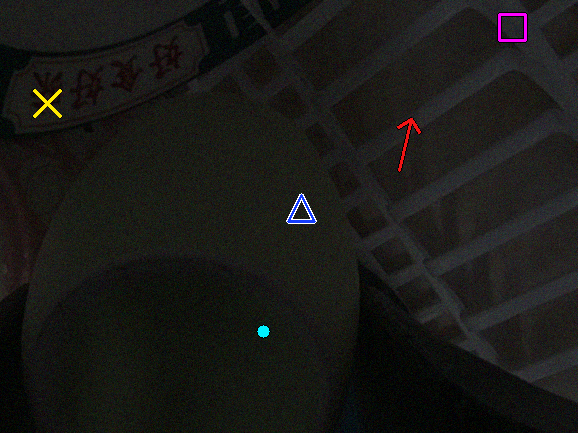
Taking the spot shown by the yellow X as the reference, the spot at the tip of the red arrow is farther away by 6.3 cm.
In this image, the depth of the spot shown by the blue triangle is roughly 12.2 cm.
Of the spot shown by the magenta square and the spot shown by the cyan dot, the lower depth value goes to the spot shown by the cyan dot.
